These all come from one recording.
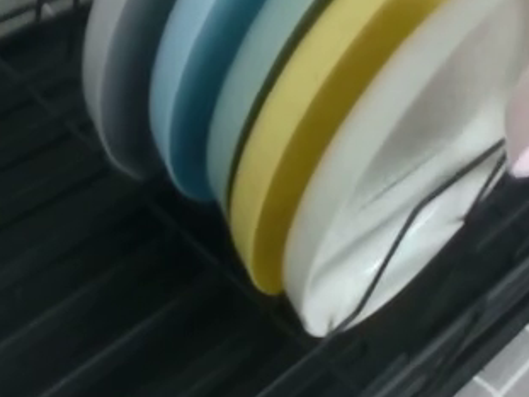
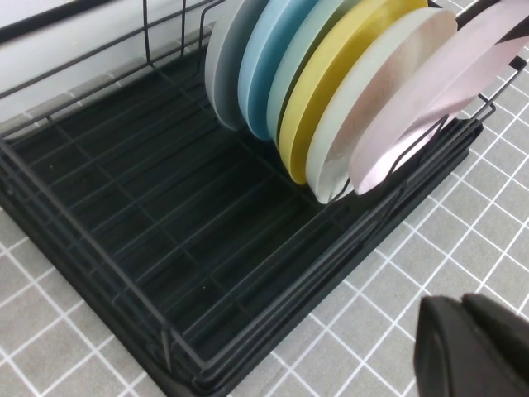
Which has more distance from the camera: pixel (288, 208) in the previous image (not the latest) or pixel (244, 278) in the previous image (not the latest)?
pixel (244, 278) in the previous image (not the latest)

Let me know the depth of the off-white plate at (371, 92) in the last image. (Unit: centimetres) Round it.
35

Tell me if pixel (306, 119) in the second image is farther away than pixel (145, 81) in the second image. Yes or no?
no

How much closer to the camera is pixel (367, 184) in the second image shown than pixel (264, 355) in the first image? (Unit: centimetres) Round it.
6

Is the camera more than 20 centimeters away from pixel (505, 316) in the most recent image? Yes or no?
no

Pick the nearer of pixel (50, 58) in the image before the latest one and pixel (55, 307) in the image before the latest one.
pixel (55, 307) in the image before the latest one

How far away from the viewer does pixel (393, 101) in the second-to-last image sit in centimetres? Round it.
35

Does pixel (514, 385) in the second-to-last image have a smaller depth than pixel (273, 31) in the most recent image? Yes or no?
no

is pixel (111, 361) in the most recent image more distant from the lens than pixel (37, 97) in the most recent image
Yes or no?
no

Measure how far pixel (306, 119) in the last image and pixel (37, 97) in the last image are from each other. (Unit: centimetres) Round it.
28

